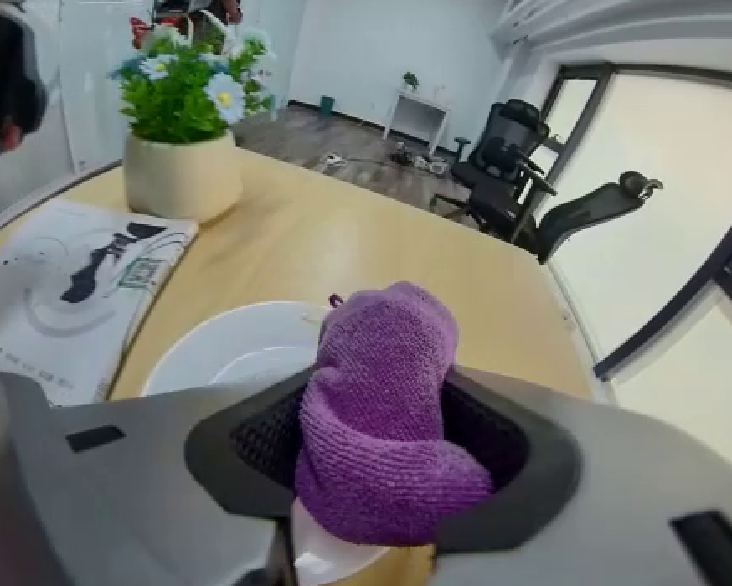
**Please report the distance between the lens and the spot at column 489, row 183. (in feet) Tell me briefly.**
5.4 feet or so.

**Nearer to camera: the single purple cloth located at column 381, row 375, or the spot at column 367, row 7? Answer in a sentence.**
The single purple cloth located at column 381, row 375 is in front.

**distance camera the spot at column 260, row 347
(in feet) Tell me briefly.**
Approximately 0.5 feet.

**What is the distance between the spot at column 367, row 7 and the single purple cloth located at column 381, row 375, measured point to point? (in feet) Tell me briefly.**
About 14.8 feet, straight-line.

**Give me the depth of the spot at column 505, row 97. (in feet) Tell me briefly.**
Approximately 8.0 feet.

